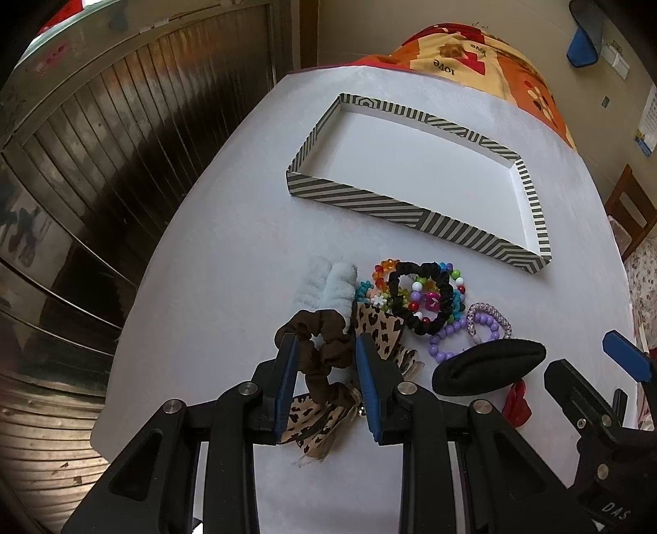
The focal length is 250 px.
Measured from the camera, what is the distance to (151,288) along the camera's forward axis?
0.22m

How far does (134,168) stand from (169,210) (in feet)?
0.39

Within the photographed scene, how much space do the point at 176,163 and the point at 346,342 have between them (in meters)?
0.41

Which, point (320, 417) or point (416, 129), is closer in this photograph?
point (320, 417)

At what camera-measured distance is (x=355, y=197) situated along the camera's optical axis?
24.8 centimetres

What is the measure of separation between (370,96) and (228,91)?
29.6 cm

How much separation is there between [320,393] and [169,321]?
15.9cm

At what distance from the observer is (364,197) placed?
0.24 meters

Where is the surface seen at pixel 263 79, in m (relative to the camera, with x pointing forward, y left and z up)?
(0.493, 0.169, 0.508)

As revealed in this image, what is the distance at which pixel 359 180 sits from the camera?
0.951 ft

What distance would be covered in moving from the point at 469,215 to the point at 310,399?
27.6 centimetres

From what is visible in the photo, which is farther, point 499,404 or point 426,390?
point 499,404

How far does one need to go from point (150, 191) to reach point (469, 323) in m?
0.46

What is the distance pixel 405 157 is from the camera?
1.038 ft

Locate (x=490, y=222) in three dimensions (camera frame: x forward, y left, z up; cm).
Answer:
(27.7, -21.0, 6.8)

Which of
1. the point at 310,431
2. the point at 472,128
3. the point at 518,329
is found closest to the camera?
the point at 310,431

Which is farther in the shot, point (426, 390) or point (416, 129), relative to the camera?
point (416, 129)

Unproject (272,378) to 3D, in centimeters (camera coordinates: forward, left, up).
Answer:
(8.2, 2.0, -3.6)

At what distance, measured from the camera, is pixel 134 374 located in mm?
180

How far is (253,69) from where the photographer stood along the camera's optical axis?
17.07 inches

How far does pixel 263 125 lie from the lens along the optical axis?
13.21 inches

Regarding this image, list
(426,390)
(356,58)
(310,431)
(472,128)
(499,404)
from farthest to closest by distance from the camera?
(356,58), (472,128), (499,404), (310,431), (426,390)

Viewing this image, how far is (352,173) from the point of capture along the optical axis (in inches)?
11.58
